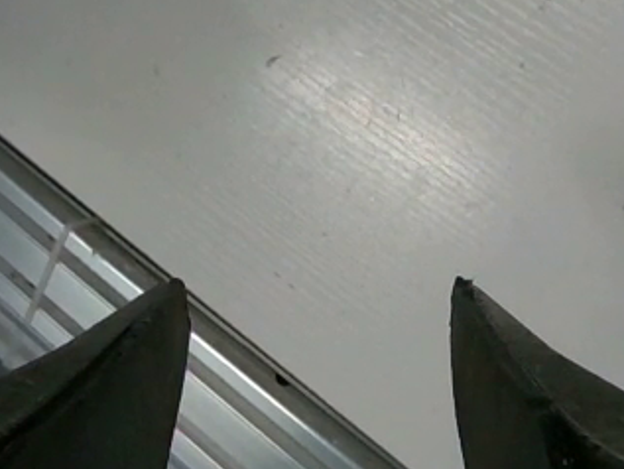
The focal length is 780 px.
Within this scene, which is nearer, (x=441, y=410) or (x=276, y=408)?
(x=441, y=410)

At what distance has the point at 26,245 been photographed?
38.8cm

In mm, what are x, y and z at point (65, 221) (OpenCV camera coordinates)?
(-118, -6, 375)

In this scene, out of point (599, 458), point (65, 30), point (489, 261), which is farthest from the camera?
point (65, 30)

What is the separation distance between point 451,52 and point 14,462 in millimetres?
234

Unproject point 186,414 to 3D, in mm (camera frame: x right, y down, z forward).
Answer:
(-58, 83, 362)

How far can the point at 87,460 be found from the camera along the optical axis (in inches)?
3.73

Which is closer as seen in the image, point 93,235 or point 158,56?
point 158,56

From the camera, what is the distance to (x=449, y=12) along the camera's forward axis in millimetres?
274

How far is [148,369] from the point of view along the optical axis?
0.396 feet

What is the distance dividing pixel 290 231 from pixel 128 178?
0.085 metres

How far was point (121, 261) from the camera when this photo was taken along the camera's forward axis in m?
0.366

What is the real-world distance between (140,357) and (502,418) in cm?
5.4

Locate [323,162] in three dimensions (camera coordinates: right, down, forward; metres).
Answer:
(0.005, -0.029, 0.308)

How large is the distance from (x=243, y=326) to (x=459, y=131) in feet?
0.422

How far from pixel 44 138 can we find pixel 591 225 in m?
0.254

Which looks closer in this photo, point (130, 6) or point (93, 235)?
point (130, 6)

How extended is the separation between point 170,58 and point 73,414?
26.3cm

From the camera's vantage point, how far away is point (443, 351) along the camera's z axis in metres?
0.299

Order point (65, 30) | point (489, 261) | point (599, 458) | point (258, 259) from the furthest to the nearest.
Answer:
point (65, 30) > point (258, 259) > point (489, 261) > point (599, 458)

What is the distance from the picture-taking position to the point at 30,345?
399 mm

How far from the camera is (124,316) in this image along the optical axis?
124 mm

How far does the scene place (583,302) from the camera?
0.271 meters
